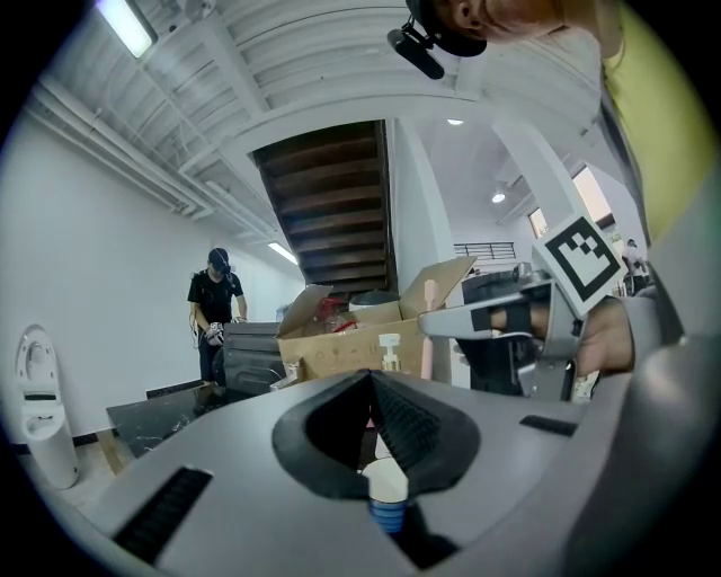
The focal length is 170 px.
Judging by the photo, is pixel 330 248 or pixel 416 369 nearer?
pixel 416 369

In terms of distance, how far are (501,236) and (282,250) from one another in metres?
8.781

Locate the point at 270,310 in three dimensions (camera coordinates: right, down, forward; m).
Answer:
(-2.111, 0.536, 3.632)

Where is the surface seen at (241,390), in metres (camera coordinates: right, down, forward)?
(-0.732, 0.627, 0.810)

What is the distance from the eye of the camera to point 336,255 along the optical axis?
7.834 feet

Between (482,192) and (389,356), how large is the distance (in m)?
6.788

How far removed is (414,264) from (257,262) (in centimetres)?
329.3

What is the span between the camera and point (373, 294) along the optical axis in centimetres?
158.7

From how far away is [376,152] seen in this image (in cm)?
143.9

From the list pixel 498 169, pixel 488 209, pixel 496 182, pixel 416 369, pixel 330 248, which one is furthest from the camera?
pixel 488 209

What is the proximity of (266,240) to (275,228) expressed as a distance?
13.37 inches

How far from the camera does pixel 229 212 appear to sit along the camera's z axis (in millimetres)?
1968

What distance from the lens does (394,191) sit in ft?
6.274

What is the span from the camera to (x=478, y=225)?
21.375 ft

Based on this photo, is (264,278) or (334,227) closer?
(334,227)

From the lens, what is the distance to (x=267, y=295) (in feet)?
11.670

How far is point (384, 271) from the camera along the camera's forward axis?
8.331ft
